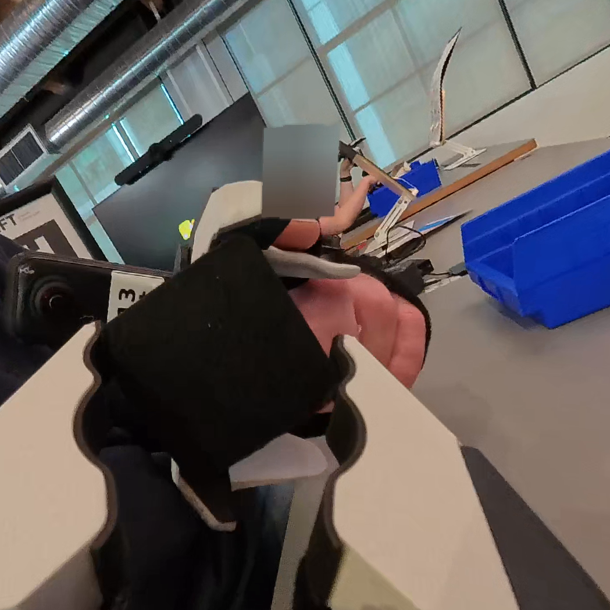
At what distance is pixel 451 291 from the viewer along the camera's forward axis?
0.814 meters

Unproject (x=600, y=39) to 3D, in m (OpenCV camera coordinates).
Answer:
(2.440, -2.177, 5.030)

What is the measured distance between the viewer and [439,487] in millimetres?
82

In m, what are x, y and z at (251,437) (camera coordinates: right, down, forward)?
(-0.015, 0.036, 0.121)

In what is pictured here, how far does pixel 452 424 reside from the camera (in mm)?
432

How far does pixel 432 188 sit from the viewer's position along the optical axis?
2.164 m

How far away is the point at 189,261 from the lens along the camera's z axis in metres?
0.211

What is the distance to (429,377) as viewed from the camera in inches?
21.49

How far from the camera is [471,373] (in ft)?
1.678

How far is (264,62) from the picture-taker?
17.164 ft

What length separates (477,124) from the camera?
518.1 centimetres

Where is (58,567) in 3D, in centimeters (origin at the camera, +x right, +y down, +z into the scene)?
(-3.4, 3.7, 5.6)
